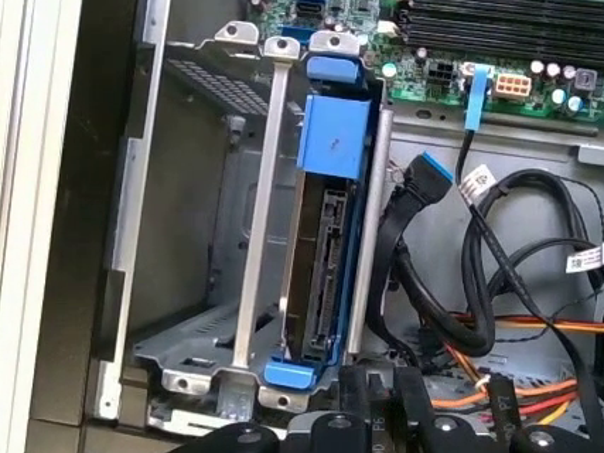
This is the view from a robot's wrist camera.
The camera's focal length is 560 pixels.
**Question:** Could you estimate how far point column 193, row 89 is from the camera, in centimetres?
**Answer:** 26.9 cm

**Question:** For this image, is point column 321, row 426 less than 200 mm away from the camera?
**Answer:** Yes

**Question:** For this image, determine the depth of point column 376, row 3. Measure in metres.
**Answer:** 0.328 m

